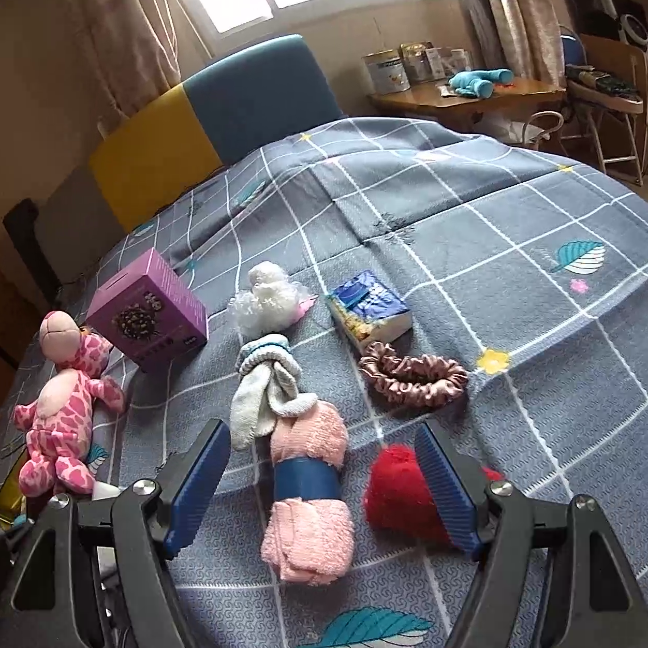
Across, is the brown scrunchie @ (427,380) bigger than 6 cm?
Nope.
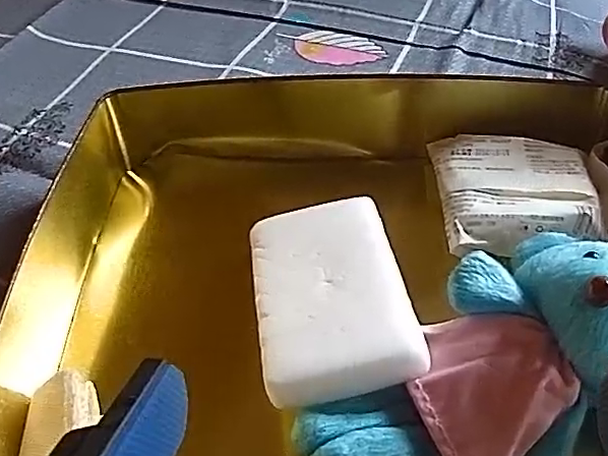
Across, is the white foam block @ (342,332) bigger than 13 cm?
Nope.
